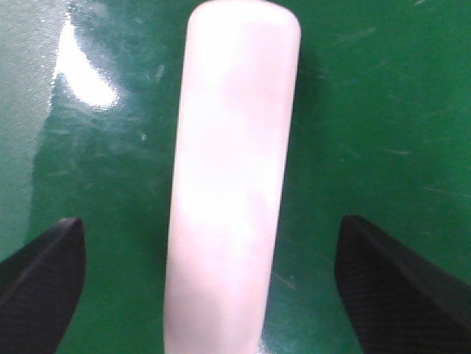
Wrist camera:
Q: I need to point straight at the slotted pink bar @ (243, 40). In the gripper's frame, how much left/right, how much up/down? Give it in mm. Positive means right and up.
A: (10, 57)
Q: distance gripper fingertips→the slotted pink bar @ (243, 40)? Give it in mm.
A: 67
